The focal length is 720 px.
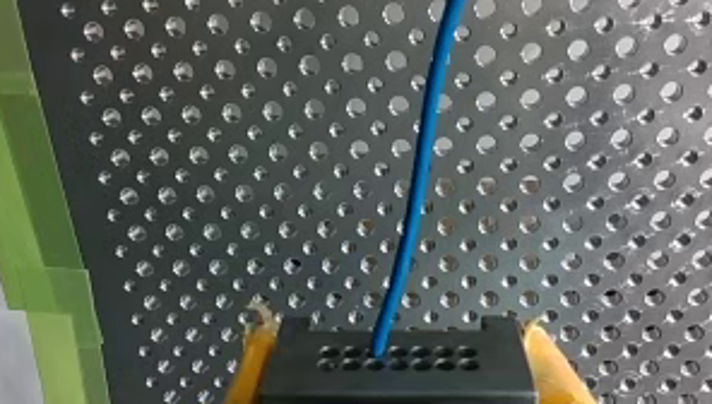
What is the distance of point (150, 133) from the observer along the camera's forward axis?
1.186 ft

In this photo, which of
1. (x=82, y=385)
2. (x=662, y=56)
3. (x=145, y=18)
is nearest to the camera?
(x=662, y=56)

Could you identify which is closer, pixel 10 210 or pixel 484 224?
pixel 484 224

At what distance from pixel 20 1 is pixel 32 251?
12.8 centimetres

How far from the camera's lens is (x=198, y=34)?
0.34 m

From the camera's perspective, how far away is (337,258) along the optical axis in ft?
1.21

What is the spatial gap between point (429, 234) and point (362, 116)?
0.219ft

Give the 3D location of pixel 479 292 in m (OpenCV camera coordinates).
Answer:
(0.063, 0.046, 0.363)

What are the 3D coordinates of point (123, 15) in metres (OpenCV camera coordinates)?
(-0.106, -0.085, 0.345)

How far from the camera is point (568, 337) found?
1.201 ft

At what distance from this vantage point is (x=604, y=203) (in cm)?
33.8

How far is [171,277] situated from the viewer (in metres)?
0.39

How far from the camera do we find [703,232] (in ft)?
1.10

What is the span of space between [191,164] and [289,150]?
5.1 centimetres

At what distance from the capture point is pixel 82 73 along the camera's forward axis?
35.7 cm

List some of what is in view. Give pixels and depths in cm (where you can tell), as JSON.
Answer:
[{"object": "black connector", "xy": [398, 361]}, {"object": "perforated table", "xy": [653, 186], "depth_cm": 33.3}]

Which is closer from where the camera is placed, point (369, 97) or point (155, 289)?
point (369, 97)

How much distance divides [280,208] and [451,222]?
0.09 meters
